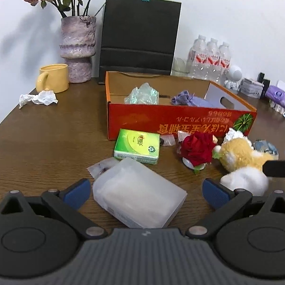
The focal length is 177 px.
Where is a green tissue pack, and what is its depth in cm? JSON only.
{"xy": [137, 146], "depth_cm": 26.1}
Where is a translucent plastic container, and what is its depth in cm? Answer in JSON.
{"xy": [139, 195], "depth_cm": 16.6}
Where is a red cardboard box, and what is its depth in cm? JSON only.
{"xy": [181, 122], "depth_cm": 31.0}
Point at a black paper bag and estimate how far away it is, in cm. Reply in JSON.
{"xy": [138, 33], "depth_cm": 50.7}
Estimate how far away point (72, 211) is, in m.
0.07
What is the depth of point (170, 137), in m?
0.32
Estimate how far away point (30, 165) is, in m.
0.22
